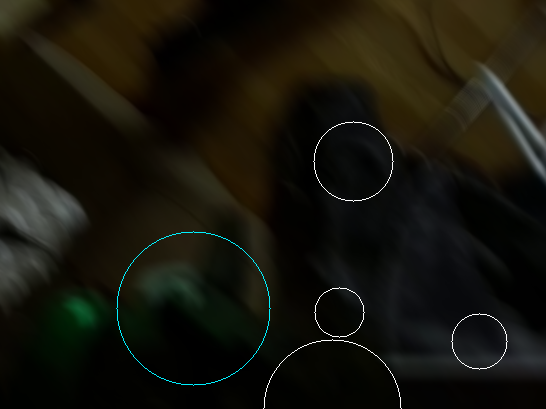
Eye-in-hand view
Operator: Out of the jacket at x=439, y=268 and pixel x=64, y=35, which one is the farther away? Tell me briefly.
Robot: That's pixel x=64, y=35.
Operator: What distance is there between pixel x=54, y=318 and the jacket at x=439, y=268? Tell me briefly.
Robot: Looks like 499 millimeters.
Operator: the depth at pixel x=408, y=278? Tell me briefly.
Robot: About 542 millimeters.
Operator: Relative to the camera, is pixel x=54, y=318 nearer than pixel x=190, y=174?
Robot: Yes
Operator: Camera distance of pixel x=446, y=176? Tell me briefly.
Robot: Somewhere near 902 millimeters.
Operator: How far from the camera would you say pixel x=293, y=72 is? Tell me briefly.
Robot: 1203 millimeters, roughly.
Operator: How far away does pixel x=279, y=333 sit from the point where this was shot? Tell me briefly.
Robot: The depth is 96 millimeters.
